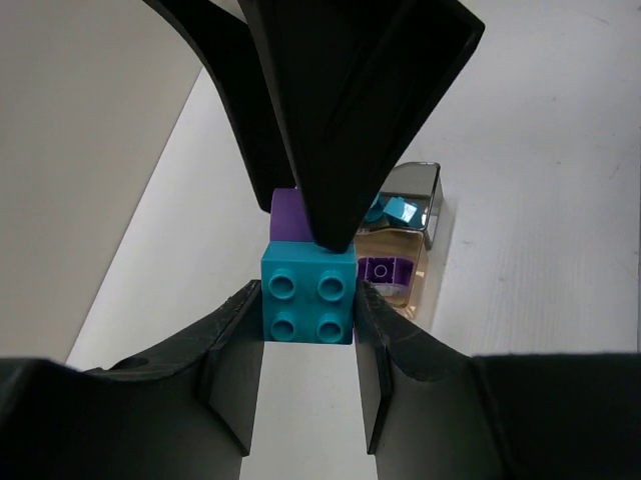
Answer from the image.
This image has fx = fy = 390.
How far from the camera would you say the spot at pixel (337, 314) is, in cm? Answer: 13.2 cm
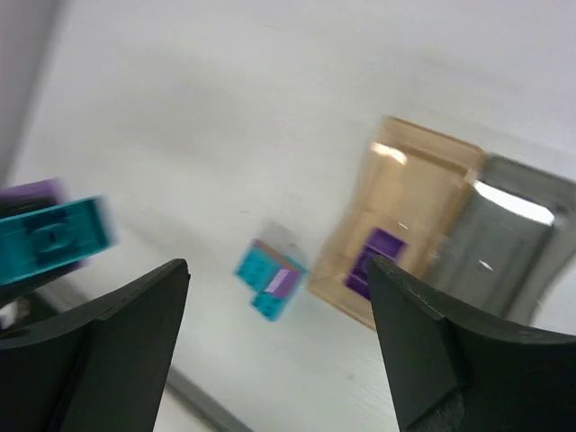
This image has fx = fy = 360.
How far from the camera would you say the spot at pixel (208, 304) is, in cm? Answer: 43.1 cm
